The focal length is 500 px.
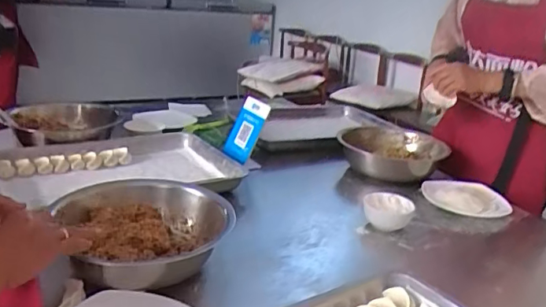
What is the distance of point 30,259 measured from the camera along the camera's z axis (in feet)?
1.905

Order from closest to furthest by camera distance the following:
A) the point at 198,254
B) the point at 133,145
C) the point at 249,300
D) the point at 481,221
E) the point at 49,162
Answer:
the point at 198,254
the point at 249,300
the point at 481,221
the point at 49,162
the point at 133,145

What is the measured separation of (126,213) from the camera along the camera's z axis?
0.875 m

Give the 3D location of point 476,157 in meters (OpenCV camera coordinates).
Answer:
(0.544, 0.009, 1.330)

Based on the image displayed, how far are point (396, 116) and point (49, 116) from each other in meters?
1.903

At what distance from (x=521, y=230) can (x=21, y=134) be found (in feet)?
3.927

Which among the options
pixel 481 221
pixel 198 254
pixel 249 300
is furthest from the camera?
pixel 481 221

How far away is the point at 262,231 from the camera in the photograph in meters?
0.975

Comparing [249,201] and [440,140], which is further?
[440,140]

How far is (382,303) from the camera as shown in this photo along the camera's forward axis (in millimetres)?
720

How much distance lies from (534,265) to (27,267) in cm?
134.9

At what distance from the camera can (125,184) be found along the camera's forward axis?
929 mm

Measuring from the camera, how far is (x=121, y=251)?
797mm

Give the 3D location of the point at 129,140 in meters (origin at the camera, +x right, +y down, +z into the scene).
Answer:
(-0.388, -0.035, 1.343)

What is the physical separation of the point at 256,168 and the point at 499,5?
712mm

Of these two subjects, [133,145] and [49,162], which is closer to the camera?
[49,162]

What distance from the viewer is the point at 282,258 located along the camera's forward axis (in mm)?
881

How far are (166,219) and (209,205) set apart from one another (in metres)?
0.094

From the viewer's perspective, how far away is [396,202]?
104.3 cm

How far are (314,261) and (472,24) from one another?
772mm

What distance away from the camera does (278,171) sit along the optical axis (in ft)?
4.473

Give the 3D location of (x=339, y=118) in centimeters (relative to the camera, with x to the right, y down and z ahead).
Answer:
(24.2, -12.8, 181.1)

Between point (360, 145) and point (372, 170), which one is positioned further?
point (360, 145)
